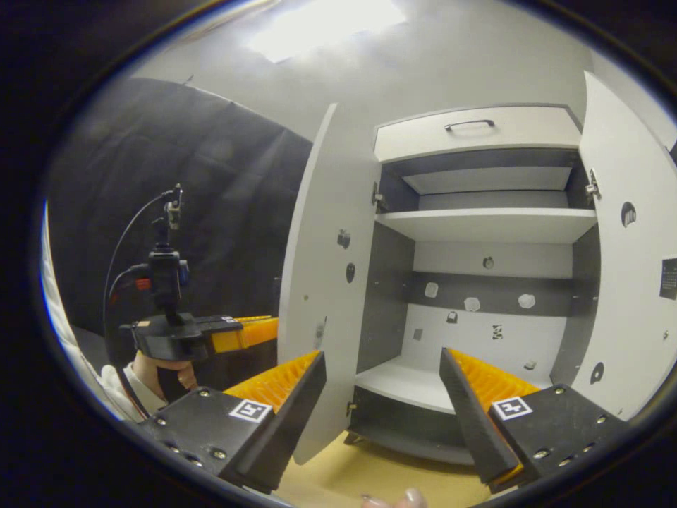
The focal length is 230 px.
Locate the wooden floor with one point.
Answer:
(381,473)

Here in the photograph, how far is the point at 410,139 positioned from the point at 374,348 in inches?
24.77

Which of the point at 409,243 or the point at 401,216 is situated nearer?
the point at 401,216

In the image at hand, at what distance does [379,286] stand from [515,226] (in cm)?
36.0

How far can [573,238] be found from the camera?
0.982 feet

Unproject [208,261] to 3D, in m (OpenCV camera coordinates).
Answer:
(-0.469, 0.026, 0.712)

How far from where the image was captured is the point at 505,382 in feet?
0.237

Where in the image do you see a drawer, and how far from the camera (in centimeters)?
[479,133], 34.7 centimeters

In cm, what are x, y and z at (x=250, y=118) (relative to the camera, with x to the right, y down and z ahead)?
(-41.9, -65.6, 76.7)

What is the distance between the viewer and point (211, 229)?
720 mm

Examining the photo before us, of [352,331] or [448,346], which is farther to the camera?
[448,346]

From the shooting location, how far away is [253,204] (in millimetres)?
846

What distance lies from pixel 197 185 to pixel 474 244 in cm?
95.5

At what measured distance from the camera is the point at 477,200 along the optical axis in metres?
0.564

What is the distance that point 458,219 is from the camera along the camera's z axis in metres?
0.383

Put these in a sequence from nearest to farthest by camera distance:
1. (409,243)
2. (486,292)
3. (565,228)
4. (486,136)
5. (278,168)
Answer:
(565,228), (486,136), (486,292), (409,243), (278,168)

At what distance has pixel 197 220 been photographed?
67.7cm

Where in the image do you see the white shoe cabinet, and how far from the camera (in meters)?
(485, 226), 0.388 meters

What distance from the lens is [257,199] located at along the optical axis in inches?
33.67

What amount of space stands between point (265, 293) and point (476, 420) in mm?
912
